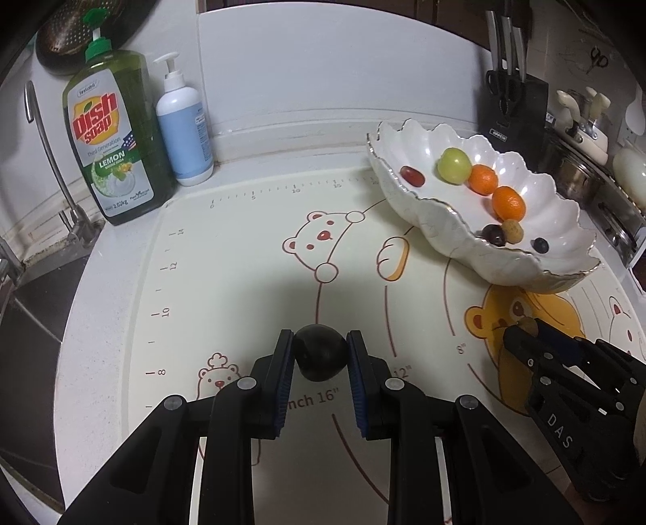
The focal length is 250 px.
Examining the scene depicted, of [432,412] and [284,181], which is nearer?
[432,412]

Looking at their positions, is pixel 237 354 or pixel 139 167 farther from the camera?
pixel 139 167

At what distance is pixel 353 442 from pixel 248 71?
41.8 centimetres

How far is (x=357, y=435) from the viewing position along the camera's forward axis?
11.9cm

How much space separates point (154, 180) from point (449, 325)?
342 mm

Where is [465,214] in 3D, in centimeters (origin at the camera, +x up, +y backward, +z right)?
(6.8, -24.2, 16.6)

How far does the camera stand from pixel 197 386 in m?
0.134

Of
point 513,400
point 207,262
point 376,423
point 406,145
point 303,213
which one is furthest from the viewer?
point 406,145

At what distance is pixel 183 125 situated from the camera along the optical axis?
8.80 inches

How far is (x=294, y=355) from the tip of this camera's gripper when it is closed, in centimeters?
2.2

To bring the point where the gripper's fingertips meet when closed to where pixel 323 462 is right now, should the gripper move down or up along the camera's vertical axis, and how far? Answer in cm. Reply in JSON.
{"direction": "down", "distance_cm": 6.9}

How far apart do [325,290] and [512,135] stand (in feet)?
1.520

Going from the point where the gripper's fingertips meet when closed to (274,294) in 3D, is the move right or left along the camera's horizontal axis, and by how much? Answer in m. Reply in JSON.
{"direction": "left", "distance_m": 0.033}

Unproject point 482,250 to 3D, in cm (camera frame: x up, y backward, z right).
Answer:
(1.5, -13.8, 10.7)

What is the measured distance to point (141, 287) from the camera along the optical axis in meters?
0.183

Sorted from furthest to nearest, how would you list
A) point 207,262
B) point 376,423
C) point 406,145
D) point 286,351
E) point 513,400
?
point 406,145, point 207,262, point 513,400, point 286,351, point 376,423

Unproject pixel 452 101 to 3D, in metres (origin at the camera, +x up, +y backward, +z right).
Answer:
(0.338, -0.348, 0.259)

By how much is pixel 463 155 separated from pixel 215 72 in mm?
351

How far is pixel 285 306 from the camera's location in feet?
0.574

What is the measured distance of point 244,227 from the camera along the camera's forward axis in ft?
0.754

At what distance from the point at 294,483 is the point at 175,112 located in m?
0.355

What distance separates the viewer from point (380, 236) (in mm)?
224

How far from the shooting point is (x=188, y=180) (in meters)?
0.282

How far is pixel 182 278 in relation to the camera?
0.190 metres

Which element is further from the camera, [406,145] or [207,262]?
[406,145]

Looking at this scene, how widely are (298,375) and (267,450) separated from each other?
5.1 cm

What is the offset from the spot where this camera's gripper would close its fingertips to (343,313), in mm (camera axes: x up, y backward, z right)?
(7, -41, 17)
